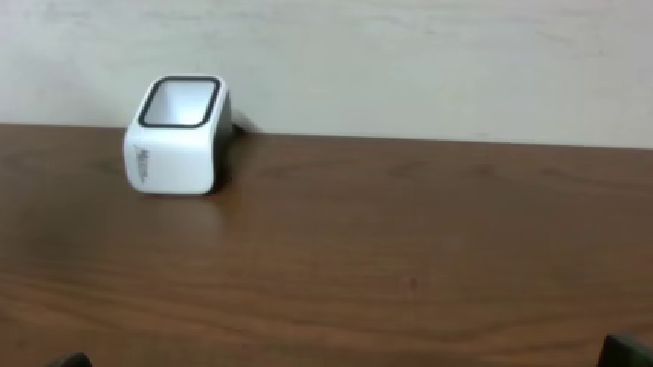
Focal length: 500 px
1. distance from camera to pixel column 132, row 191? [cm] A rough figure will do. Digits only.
49
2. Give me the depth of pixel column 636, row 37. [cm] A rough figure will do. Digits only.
50
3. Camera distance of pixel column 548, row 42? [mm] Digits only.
520
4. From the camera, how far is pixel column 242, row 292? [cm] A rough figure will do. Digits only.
36
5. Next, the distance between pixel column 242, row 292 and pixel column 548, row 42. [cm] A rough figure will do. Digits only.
40
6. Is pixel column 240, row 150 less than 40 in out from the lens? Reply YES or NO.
YES
